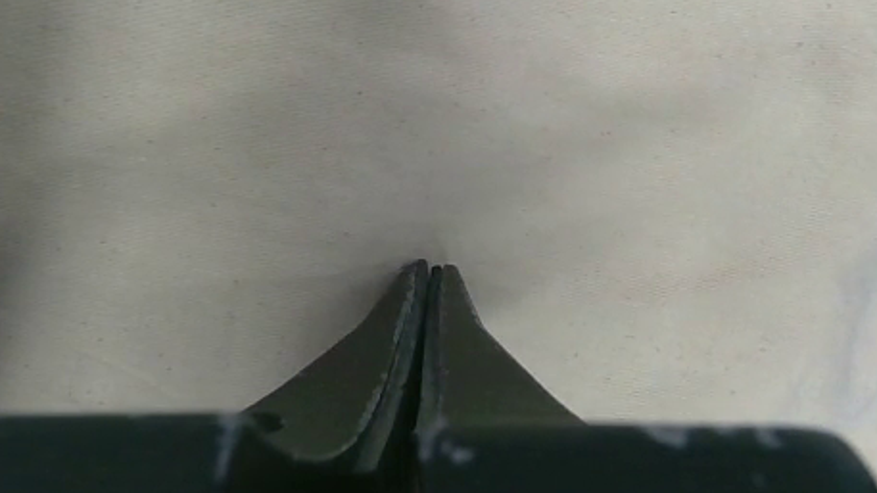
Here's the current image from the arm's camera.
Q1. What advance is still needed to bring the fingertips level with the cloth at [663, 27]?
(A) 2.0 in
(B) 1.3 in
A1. (B)

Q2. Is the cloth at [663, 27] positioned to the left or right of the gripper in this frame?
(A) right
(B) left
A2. (A)

